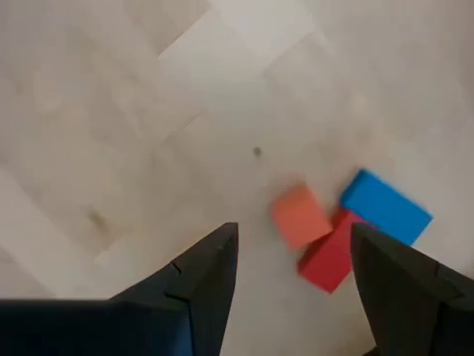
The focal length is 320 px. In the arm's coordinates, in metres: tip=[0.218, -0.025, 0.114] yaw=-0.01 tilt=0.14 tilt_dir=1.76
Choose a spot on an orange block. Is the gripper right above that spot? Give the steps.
Orange block: pixel (299, 215)
Going straight down, the gripper lands at: (284, 167)
Gap right in the picture ≈ 0.009 m
Gap up in the picture ≈ -0.025 m
Picture right, in the arm's axes = (cos(yaw), sin(yaw)) = (cos(-0.01), sin(-0.01)) = (1.000, -0.010)
Picture up, in the arm's axes = (-sin(yaw), cos(yaw)) = (0.010, 1.000)
Move = gap right × picture right + gap up × picture up = 0.009 × (1.000, -0.010) + (-0.025) × (0.010, 1.000) = (0.009, -0.025) m
New position = tip + move = (0.218, -0.025) + (0.009, -0.025) = (0.227, -0.050) m
Distance to move = √(0.009² + (-0.025)²) = 0.027 m
Lined up (within 0.02 m)? 0.027 ≥ 0.02, so no
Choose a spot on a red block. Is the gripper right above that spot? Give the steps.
Red block: pixel (330, 254)
Going straight down, the gripper lands at: (284, 167)
Gap right in the picture ≈ 0.034 m
Gap up in the picture ≈ -0.061 m
Picture right, in the arm's axes = (cos(yaw), sin(yaw)) = (cos(-0.01), sin(-0.01)) = (1.000, -0.010)
Picture up, in the arm's axes = (-sin(yaw), cos(yaw)) = (0.010, 1.000)
Move = gap right × picture right + gap up × picture up = 0.034 × (1.000, -0.010) + (-0.061) × (0.010, 1.000) = (0.033, -0.061) m
New position = tip + move = (0.218, -0.025) + (0.033, -0.061) = (0.251, -0.086) m
Distance to move = √(0.033² + (-0.061)²) = 0.069 m
Lined up (within 0.02 m)? 0.069 ≥ 0.02, so no
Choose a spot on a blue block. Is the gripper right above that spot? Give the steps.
Blue block: pixel (387, 207)
Going straight down, the gripper lands at: (284, 167)
Gap right in the picture ≈ 0.071 m
Gap up in the picture ≈ -0.025 m
Picture right, in the arm's axes = (cos(yaw), sin(yaw)) = (cos(-0.01), sin(-0.01)) = (1.000, -0.010)
Picture up, in the arm's axes = (-sin(yaw), cos(yaw)) = (0.010, 1.000)
Move = gap right × picture right + gap up × picture up = 0.071 × (1.000, -0.010) + (-0.025) × (0.010, 1.000) = (0.071, -0.026) m
New position = tip + move = (0.218, -0.025) + (0.071, -0.026) = (0.289, -0.051) m
Distance to move = √(0.071² + (-0.026)²) = 0.076 m
Lined up (within 0.02 m)? 0.076 ≥ 0.02, so no
